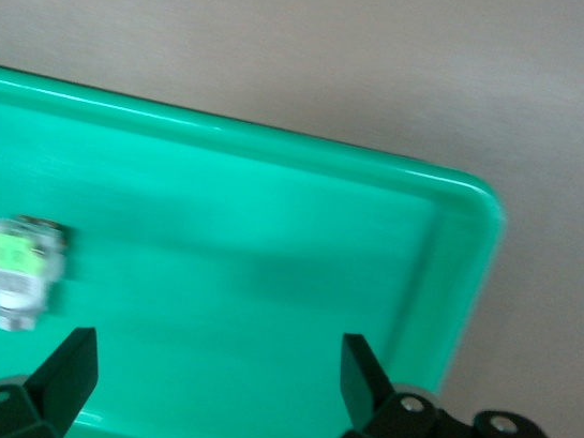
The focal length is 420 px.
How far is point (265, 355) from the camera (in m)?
0.27
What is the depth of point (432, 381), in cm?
23.9
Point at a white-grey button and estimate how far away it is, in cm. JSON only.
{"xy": [15, 270], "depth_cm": 22.5}
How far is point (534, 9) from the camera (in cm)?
20.9
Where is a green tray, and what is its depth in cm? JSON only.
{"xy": [220, 141], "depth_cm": 21.8}
